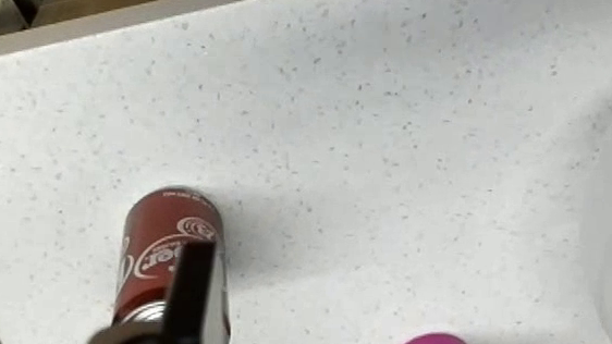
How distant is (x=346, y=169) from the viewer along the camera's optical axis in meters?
0.452

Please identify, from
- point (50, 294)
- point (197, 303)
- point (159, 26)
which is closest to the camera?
point (197, 303)

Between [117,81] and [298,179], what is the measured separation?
0.114 meters

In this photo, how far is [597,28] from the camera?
427 millimetres

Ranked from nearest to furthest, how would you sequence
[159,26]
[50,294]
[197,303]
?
1. [197,303]
2. [159,26]
3. [50,294]

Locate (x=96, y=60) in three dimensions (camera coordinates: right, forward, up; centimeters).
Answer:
(-10.6, 40.2, 5.6)

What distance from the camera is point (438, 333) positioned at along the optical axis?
51.8cm

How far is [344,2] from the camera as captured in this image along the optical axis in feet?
1.327

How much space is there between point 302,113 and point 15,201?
0.165 m

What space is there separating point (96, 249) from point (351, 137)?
0.160 metres

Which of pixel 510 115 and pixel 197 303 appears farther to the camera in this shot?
pixel 510 115

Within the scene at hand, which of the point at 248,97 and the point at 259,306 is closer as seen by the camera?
the point at 248,97

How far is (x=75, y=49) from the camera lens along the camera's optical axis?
39.7 centimetres

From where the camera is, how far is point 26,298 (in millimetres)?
466

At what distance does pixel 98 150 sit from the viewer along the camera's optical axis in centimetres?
42.7

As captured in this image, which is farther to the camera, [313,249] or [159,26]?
[313,249]

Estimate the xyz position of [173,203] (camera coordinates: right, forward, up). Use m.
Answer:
(-0.072, 0.430, -0.017)

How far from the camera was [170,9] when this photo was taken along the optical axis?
40.3cm

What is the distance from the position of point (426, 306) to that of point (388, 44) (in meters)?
0.179

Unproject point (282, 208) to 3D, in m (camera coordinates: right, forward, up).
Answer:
(-0.014, 0.460, -0.021)

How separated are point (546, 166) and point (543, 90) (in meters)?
0.048

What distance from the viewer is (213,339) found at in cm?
14.4

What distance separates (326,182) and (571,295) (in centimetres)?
18.4
